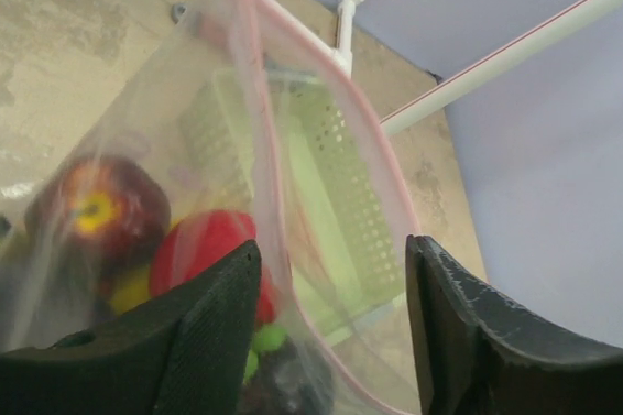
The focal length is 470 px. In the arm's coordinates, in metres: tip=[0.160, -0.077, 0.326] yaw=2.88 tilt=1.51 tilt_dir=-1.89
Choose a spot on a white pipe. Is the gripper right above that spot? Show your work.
White pipe: pixel (449, 93)
Spot straight below the gripper: (19, 390)
Error right in the image ~ 0.259 m
Error up in the image ~ 0.328 m
Image right, in the arm's axes = (cos(yaw), sin(yaw)) = (cos(2.88), sin(2.88)) = (-0.966, 0.259)
Image up, in the arm's axes = (-sin(yaw), cos(yaw)) = (-0.259, -0.966)
Move = error right * image right + error up * image up = 0.259 * (-0.966, 0.259) + 0.328 * (-0.259, -0.966) = (-0.335, -0.250) m
Target = tip + move = (0.160, -0.077) + (-0.335, -0.250) = (-0.175, -0.327) m
Length of the move = sqrt((-0.335)**2 + (-0.250)**2) = 0.418 m
Lined up (within 0.02 m)? 0.418 >= 0.02, so no
